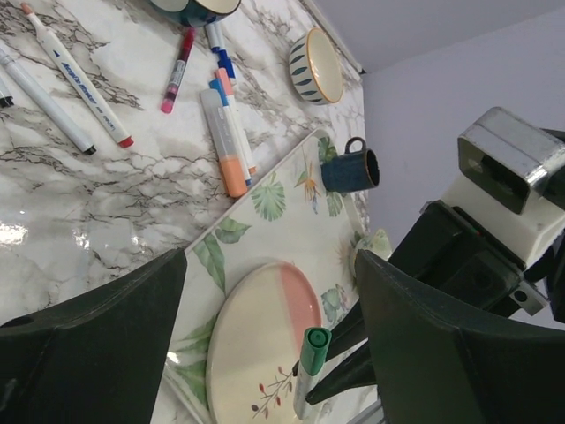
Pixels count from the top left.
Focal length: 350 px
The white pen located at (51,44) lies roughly 23.3 cm from the fingertips.
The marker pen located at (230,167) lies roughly 24.2 cm from the fingertips.
